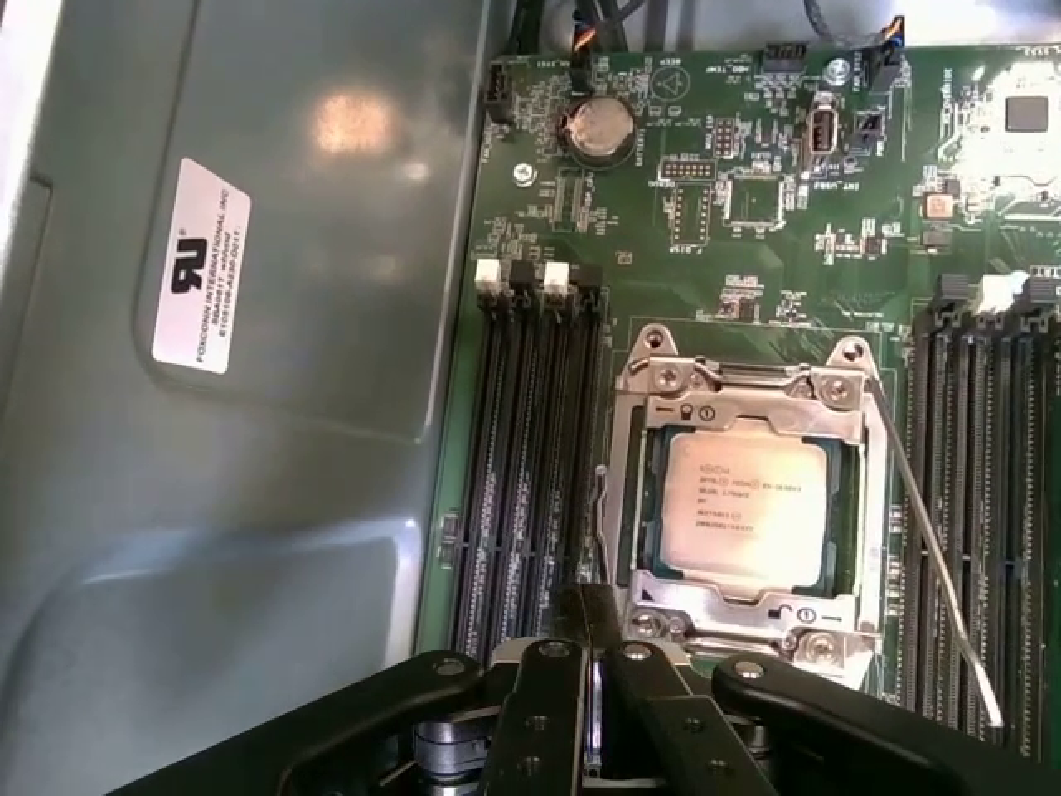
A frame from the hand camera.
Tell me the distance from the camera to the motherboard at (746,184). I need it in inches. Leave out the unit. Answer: 7.8
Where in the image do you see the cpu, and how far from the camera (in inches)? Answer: (741,509), 7.0 inches
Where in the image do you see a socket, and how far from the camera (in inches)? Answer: (663,499), 7.2 inches
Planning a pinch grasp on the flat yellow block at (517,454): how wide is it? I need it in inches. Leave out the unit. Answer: No flat yellow block in view.
